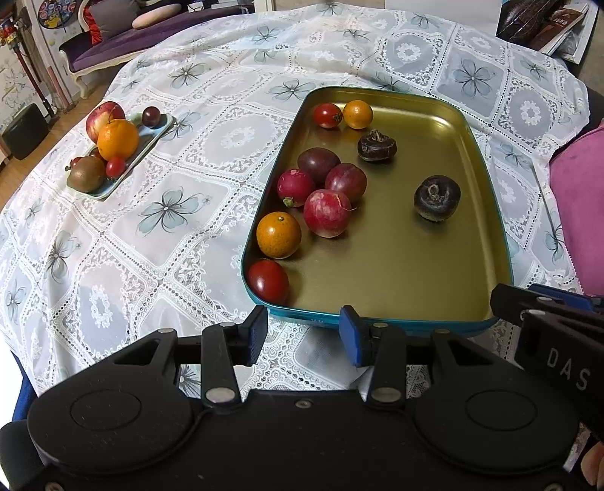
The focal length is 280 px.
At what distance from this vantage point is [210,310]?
0.217 m

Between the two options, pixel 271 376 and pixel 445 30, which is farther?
pixel 445 30

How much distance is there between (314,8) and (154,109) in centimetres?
46.8

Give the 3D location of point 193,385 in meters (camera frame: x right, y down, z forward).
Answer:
(-0.093, 0.114, 0.200)

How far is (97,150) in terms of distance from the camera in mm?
343

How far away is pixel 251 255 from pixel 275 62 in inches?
16.90

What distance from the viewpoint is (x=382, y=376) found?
0.068 meters

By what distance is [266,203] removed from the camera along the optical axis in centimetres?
24.7

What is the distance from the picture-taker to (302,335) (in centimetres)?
20.8

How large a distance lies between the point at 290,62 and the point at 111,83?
68.3cm

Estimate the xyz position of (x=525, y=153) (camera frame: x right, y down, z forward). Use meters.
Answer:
(0.408, -0.174, 0.383)

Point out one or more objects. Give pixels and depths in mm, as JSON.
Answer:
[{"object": "small pale-green dish", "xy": [146, 137], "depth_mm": 391}, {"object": "orange", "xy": [118, 139], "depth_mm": 324}]

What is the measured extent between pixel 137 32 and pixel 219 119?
5.233 feet

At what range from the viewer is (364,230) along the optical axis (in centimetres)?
25.7

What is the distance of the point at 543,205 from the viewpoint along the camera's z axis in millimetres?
309

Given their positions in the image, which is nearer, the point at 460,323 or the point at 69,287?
the point at 460,323

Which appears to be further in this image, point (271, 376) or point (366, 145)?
point (366, 145)

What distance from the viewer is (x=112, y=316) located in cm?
22.8
